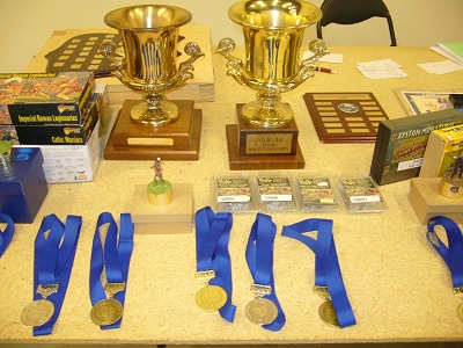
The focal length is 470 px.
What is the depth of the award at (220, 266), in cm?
85.4
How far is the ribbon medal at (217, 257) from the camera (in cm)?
85.4
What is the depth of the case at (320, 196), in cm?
101.1
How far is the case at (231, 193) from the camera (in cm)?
100.9
